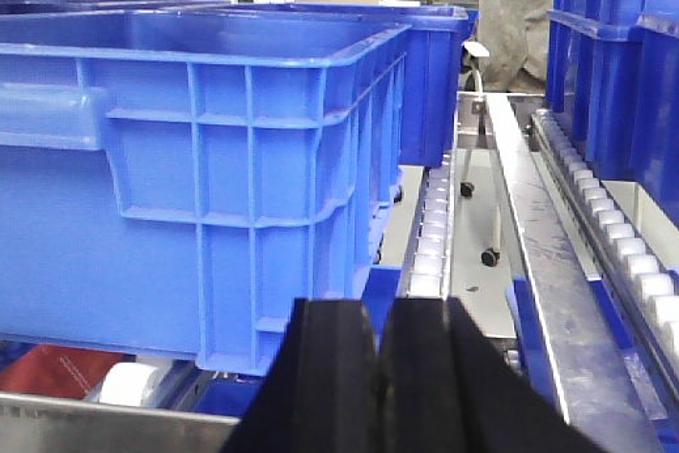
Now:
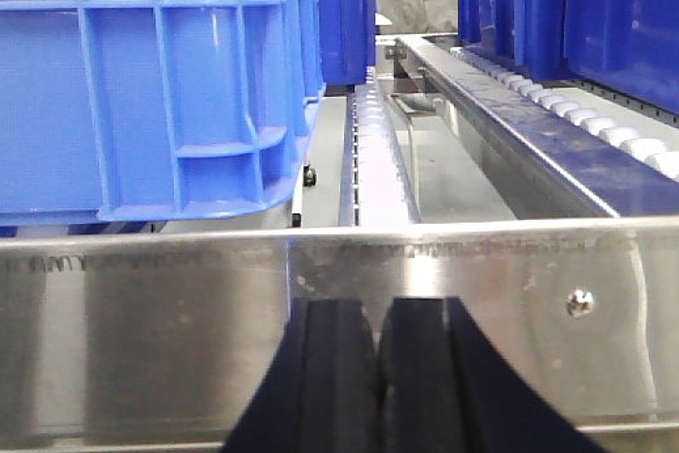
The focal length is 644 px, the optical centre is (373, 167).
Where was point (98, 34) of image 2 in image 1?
[209, 237]
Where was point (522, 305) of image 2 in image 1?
out of view
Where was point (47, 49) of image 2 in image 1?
[173, 243]
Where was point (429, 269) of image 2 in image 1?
out of view
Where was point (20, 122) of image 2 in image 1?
[149, 288]
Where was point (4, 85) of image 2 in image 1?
[140, 263]
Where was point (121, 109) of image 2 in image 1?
[220, 288]
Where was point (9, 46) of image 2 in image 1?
[147, 239]
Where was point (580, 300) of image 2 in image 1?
out of view
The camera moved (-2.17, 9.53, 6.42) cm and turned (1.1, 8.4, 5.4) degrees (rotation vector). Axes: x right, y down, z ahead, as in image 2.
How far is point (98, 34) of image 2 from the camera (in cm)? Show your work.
In image 1: (209, 237)
Lens distortion: small
Without the rotation = (209, 237) rotated by (-1.1, -8.4, -5.4) degrees = (112, 274)
Disparity in y = 274 - 34 = 240 px
Pixels from centre = 274 - 167 = 107 px
Depth = (focal length * move down - pixels from centre * move ahead) / disparity = (644 * 9.53 - 107 * 6.42) / 240 = (6137.32 - 686.94) / 240 = 5450.38 / 240 = 22.7 cm
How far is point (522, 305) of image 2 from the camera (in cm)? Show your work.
In image 1: out of view, so can't triangulate
Estimated depth ~ 21.0 cm
